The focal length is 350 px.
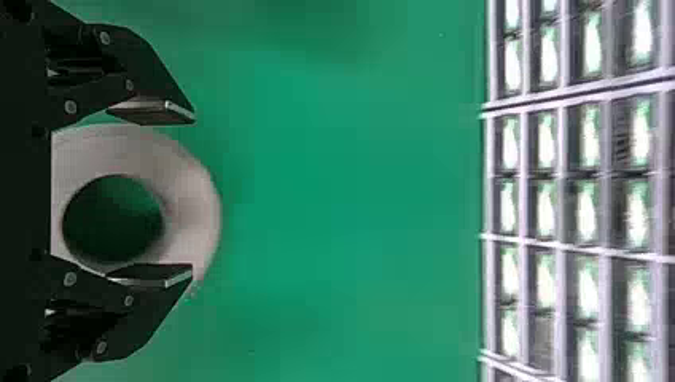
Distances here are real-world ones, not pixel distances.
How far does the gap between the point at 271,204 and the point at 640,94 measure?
364 mm

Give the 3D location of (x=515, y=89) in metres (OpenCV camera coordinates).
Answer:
(0.219, -0.130, 0.426)

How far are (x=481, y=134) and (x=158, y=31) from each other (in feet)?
1.265

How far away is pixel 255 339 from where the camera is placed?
11.29 inches

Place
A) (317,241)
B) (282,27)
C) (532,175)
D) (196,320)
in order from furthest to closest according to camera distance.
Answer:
(532,175) → (317,241) → (282,27) → (196,320)

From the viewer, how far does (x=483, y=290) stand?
46.3 centimetres

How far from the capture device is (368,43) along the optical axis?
33.8cm

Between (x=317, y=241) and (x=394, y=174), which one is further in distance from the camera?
(x=394, y=174)

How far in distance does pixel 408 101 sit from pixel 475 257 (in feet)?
0.747

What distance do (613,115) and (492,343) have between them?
1.011 ft

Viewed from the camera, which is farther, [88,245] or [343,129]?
[343,129]

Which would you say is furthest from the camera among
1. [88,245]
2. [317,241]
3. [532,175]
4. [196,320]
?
[532,175]

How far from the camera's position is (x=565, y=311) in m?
0.384

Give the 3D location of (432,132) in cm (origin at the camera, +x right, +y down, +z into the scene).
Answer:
(10.8, -7.1, 39.9)

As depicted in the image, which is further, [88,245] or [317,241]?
[317,241]

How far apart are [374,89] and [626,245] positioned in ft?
0.966

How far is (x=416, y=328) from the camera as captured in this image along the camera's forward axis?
15.69 inches

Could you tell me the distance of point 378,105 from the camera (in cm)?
34.8

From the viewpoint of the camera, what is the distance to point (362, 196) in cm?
34.5

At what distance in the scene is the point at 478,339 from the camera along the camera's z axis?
1.521ft

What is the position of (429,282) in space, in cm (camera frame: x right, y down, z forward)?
(10.6, 10.5, 40.7)

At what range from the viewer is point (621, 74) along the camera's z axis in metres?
0.339

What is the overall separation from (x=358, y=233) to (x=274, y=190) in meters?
0.102
